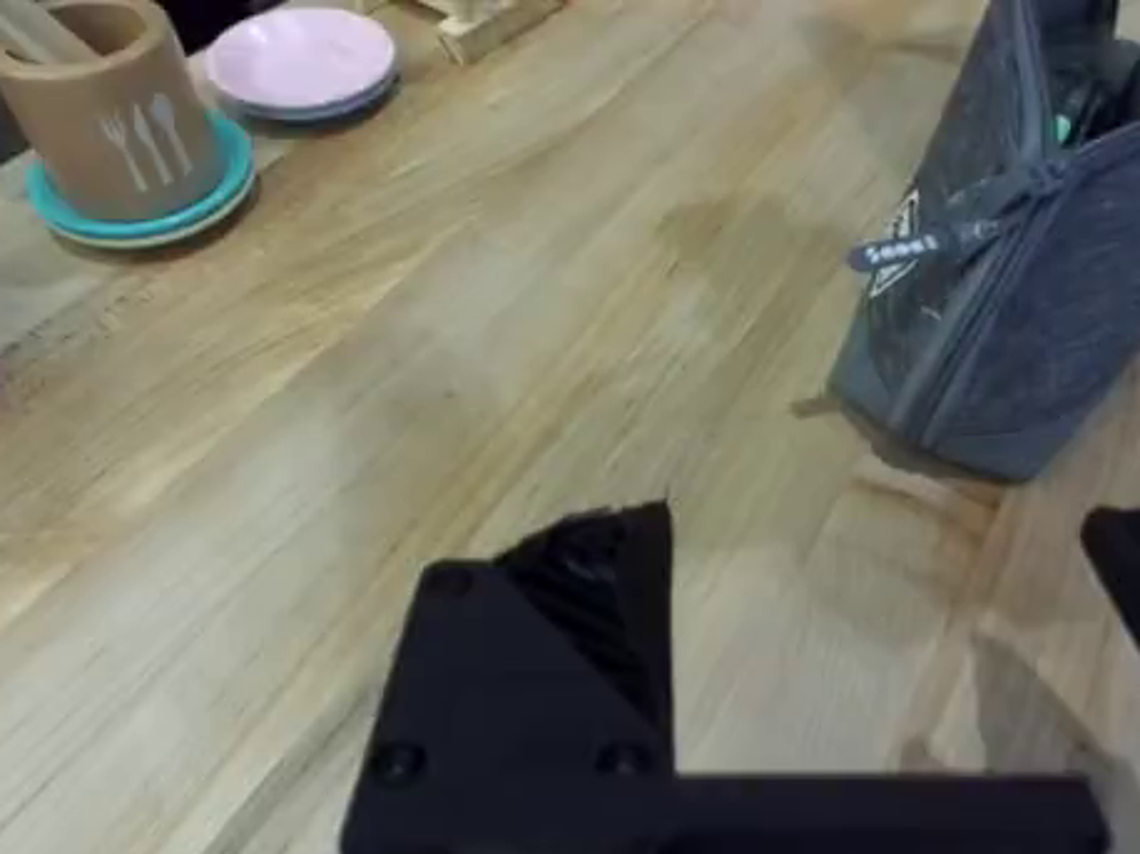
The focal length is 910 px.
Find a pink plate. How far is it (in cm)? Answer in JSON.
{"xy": [304, 61], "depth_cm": 40.4}
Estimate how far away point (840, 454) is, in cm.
30.4
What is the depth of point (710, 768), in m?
0.24
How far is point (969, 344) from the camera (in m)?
0.26
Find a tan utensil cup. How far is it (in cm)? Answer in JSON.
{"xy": [115, 113], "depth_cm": 30.3}
